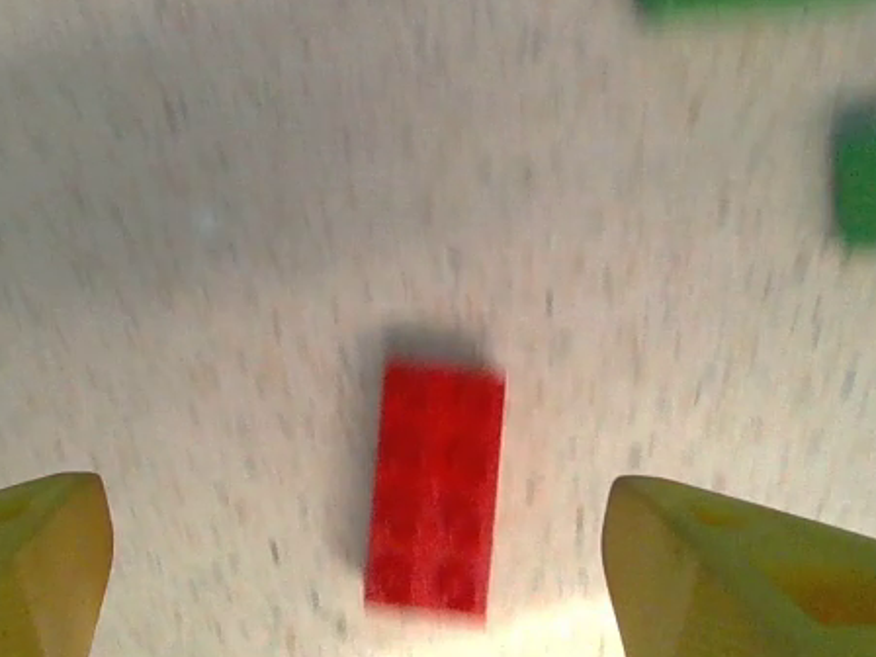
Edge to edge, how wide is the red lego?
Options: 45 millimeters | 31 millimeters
31 millimeters
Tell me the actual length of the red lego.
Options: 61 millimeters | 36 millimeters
61 millimeters
